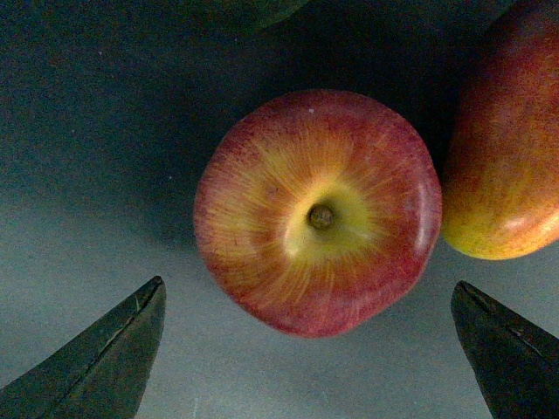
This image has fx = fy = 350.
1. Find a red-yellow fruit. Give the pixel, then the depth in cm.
(x=507, y=148), 12 centimetres
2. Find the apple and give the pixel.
(x=318, y=214)
